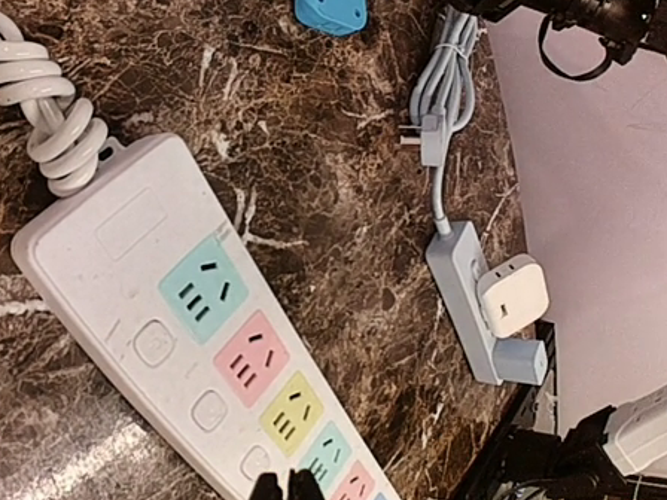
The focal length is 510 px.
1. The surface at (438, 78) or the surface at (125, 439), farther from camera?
the surface at (438, 78)
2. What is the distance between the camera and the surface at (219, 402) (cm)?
20.8 centimeters
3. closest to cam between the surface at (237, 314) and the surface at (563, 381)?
the surface at (237, 314)
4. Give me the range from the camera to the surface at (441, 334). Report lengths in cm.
41.8 centimeters
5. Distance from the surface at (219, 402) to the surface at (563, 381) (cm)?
66.6 centimeters
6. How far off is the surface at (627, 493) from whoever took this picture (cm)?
63.5 centimeters
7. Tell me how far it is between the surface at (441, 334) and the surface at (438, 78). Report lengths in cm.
20.6 centimeters
